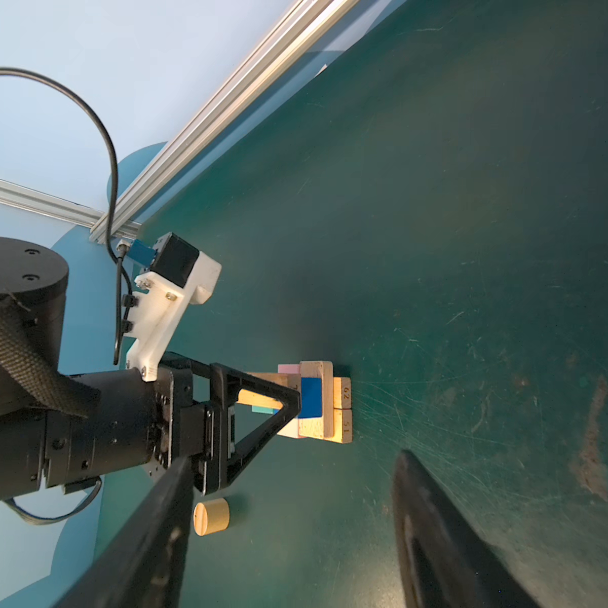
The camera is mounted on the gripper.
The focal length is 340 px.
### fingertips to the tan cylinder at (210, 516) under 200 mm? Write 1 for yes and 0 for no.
0

